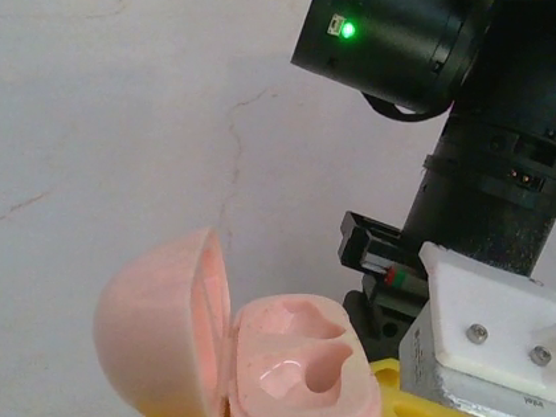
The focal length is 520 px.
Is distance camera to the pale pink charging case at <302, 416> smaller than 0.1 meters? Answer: yes
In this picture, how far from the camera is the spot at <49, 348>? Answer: 0.24 meters
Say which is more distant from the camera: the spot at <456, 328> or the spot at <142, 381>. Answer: the spot at <456, 328>
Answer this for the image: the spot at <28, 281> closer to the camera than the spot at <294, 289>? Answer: yes
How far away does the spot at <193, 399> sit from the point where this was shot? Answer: 0.06 meters
